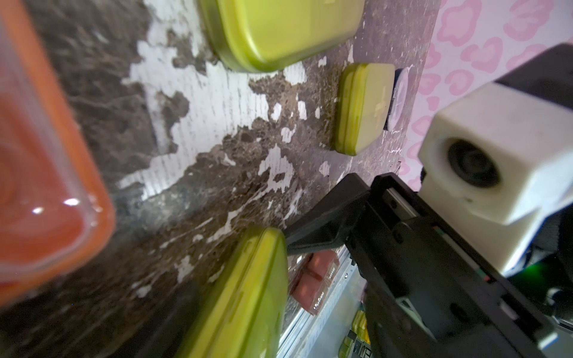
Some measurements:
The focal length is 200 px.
To grasp the yellow-green lid seen at column 237, row 326, the jaws have to slide left.
